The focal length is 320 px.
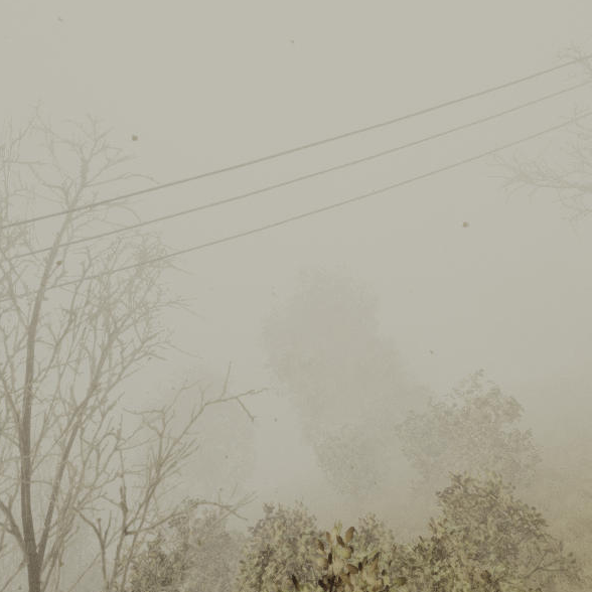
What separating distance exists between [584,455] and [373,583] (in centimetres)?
1412

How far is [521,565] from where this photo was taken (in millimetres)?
6616

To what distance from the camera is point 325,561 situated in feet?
10.8

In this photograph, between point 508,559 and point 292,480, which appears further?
point 292,480

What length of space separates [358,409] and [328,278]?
1476 centimetres

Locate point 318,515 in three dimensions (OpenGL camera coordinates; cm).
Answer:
(126, -1250, -1841)

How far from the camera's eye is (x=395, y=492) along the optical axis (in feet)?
57.5

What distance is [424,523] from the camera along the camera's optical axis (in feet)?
39.9

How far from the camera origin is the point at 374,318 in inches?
1161

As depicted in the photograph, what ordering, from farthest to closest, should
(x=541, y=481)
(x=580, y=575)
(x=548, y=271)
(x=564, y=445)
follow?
(x=548, y=271) > (x=564, y=445) > (x=541, y=481) > (x=580, y=575)

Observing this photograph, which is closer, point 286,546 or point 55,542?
point 55,542

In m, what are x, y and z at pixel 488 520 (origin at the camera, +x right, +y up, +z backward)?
(4.05, -4.73, -6.96)

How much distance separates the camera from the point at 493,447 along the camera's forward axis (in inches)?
478

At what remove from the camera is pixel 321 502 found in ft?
71.8

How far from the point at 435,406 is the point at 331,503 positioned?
11.0 metres

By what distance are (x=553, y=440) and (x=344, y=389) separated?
14090mm

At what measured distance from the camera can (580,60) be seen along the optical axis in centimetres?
1050

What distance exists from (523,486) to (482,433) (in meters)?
2.56

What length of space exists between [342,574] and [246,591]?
15.6 ft

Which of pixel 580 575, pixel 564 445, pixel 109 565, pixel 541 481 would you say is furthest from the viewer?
pixel 109 565

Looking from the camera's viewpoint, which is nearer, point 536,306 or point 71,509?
point 71,509
